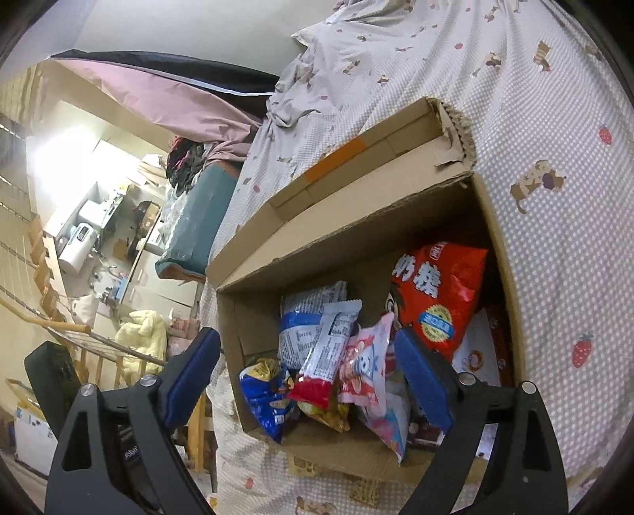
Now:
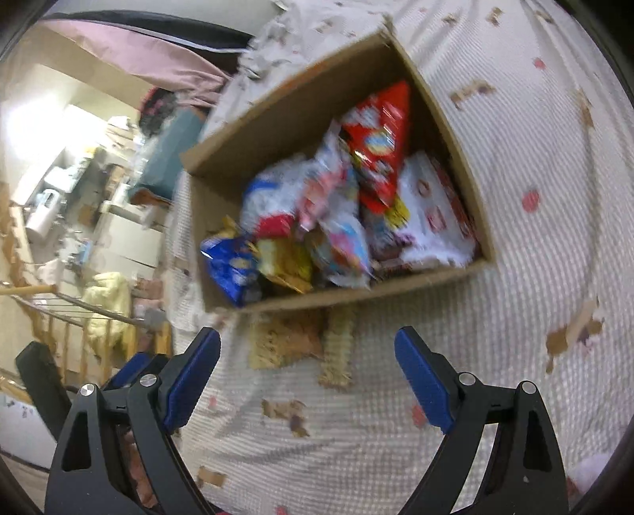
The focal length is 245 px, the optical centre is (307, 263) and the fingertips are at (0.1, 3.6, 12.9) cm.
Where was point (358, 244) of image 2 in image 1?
[397, 429]
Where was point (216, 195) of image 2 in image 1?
[246, 308]
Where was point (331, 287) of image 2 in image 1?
[368, 433]
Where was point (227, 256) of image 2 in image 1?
[264, 396]
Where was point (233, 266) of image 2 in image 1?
[271, 406]
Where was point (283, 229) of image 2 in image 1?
[321, 398]
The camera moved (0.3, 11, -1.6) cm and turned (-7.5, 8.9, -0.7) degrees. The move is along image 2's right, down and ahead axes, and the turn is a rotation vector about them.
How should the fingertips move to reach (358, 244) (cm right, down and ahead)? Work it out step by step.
Match in image 1: (397, 429)
Lens distortion: too large to triangulate
Estimated depth: about 16.6 cm
Right of the camera = (x - centre x) * depth / focal length = (358 - 307) * 16.6 / 245 = 3.5 cm
Down from the camera = (y - centre y) * depth / focal length = (244 - 263) * 16.6 / 245 = -1.3 cm
Offset = (right, down, depth) - fingertips = (3.5, -1.3, 16.6) - (0.1, 3.6, 12.9) = (3.4, -4.9, 3.7) cm
Between the fingers? no
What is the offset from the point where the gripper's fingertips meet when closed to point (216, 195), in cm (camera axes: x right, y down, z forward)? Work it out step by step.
Match in image 1: (246, 308)
Lens distortion: too large to triangulate
Estimated depth: about 29.9 cm
Right of the camera: about -11.9 cm
Down from the camera: about -9.0 cm
Offset = (right, down, depth) - fingertips = (-11.9, -9.0, 29.9) - (0.1, 3.6, 12.9) = (-12.0, -12.6, 17.0) cm
Between the fingers? no
